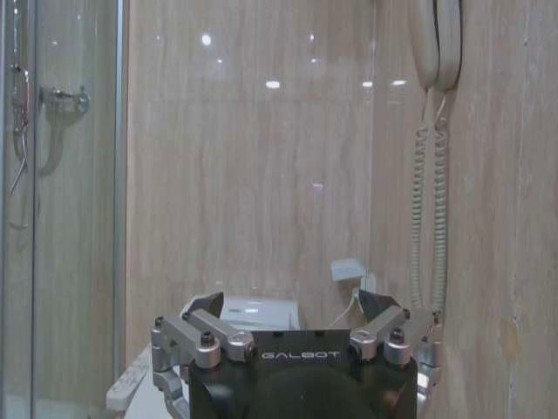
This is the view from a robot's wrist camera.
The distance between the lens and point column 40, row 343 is 1.120m.
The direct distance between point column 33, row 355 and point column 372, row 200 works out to 1.396m.
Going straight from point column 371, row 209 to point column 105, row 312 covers 1.187m.
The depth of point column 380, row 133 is 1.002m.
